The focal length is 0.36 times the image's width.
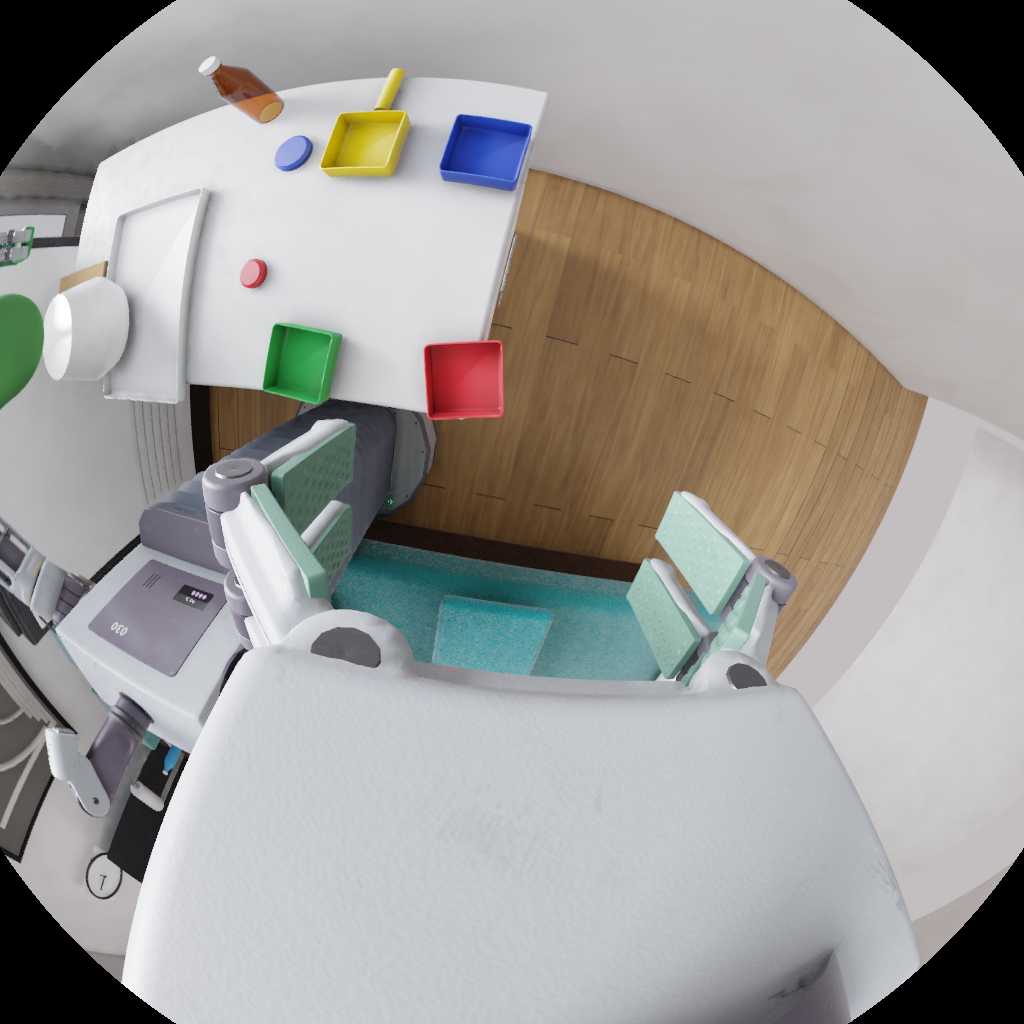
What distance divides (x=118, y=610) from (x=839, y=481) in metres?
3.135

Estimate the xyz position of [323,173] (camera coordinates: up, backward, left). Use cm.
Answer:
(57.1, -37.6, 31.8)

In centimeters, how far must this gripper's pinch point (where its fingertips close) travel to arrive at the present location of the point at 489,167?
61.2

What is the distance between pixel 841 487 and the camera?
1782 millimetres

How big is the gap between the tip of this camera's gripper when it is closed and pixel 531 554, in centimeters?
157.3

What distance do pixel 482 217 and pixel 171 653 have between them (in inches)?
30.35

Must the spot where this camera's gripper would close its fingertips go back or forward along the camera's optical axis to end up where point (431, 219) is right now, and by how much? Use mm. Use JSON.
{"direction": "forward", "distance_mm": 314}

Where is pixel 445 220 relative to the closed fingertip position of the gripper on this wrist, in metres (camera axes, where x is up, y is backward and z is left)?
(0.460, -0.317, 0.103)

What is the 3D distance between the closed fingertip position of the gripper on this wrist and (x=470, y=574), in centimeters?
109.3

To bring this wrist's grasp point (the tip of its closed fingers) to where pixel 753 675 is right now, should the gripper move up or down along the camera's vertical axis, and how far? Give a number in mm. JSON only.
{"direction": "down", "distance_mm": 22}

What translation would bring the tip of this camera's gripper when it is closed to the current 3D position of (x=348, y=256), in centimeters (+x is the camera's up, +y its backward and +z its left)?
(41.9, -33.0, 26.5)

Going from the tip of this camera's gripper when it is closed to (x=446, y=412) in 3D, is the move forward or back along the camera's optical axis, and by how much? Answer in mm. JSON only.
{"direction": "forward", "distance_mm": 461}

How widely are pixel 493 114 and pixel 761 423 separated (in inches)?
71.66

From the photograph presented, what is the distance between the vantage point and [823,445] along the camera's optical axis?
5.386 feet

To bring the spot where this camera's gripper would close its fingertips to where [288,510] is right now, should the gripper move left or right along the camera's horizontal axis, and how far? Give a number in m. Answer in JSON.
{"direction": "left", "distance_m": 0.051}

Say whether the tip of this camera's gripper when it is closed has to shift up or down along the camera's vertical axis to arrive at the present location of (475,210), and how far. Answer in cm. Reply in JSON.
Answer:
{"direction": "up", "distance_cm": 47.5}

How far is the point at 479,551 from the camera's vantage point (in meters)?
1.611

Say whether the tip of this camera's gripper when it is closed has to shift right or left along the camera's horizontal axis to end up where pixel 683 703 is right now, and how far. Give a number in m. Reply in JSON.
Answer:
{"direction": "right", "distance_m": 0.022}

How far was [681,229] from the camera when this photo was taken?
1152mm

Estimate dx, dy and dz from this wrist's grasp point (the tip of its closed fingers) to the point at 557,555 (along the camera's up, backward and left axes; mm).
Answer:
(-203, -1602, -217)
